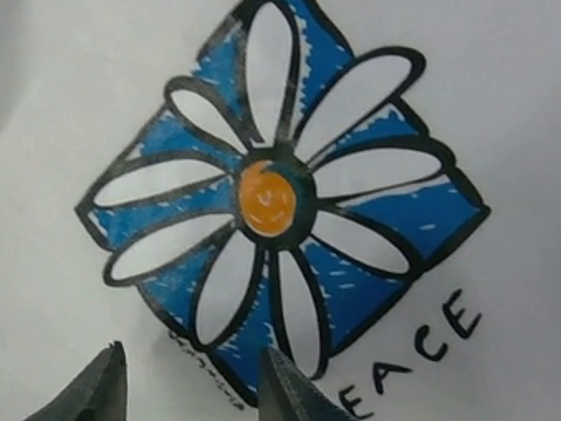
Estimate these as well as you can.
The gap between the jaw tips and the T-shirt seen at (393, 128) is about 6.8 centimeters.
